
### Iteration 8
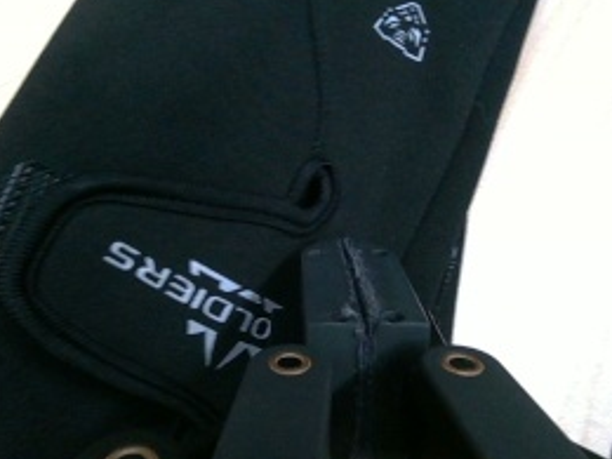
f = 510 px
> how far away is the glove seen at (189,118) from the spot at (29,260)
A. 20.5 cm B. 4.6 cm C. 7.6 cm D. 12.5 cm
B
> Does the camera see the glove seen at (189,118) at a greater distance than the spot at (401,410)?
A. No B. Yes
B

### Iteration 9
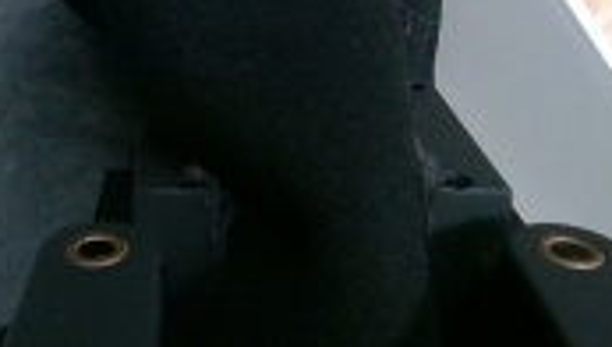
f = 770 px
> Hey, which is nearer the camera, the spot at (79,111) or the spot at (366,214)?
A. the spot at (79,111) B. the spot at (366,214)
B
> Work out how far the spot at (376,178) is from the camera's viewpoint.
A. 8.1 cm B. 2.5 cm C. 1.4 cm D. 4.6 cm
A
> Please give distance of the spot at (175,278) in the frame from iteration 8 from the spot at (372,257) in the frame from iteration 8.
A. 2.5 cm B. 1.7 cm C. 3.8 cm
C
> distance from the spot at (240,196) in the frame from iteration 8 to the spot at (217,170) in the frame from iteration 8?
0.8 cm
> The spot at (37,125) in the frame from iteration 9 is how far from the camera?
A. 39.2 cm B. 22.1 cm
B
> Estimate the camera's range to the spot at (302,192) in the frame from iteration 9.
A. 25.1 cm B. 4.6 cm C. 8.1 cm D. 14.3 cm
C
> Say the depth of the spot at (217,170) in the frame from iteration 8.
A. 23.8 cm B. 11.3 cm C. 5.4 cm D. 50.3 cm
B
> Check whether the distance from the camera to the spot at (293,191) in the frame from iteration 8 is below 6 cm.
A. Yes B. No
B
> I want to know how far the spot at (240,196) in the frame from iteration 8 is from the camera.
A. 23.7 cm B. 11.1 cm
B
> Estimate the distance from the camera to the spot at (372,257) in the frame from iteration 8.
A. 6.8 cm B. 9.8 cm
B
